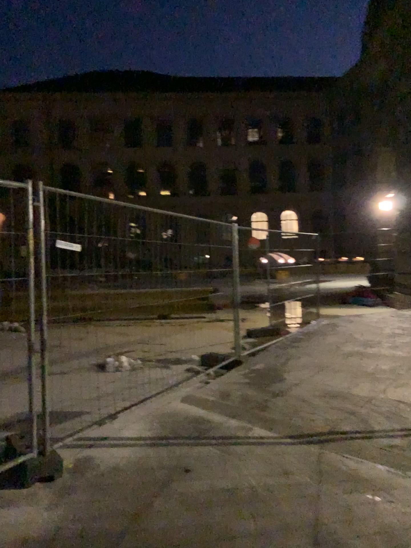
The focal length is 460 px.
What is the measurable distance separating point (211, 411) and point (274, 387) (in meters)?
0.89

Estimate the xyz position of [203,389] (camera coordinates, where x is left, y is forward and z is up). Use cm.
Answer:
(1, 483, -129)

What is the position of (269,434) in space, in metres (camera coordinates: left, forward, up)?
(-0.53, 3.74, -1.36)

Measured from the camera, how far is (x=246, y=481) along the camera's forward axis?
116 inches

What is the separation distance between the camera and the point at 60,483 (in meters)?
2.93

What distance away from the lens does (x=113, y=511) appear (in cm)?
262

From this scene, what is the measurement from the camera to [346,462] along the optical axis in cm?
320

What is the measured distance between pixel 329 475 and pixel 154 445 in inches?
52.2

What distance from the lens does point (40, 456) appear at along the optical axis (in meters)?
2.99

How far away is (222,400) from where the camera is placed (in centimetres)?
457

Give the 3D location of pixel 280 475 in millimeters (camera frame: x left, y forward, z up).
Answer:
(-504, 3033, -1378)

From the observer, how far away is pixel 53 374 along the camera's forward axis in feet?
10.4

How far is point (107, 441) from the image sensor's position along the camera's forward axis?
11.8ft

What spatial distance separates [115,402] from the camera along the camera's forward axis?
381cm
